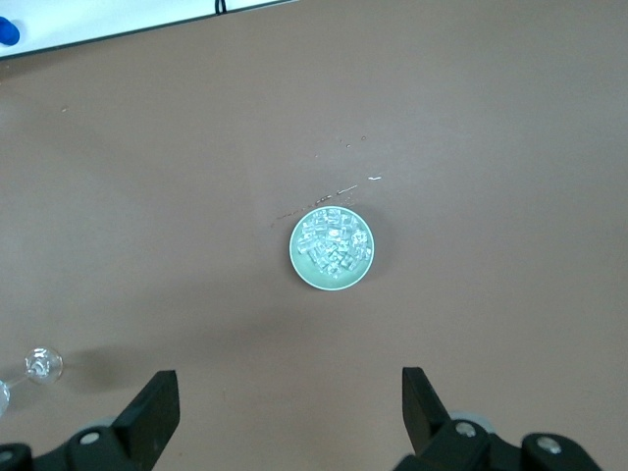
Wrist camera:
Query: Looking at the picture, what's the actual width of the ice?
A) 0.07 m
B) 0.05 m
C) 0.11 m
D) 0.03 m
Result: C) 0.11 m
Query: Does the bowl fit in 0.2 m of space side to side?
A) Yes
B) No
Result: A) Yes
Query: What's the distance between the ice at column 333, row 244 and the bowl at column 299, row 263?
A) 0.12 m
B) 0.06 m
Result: B) 0.06 m
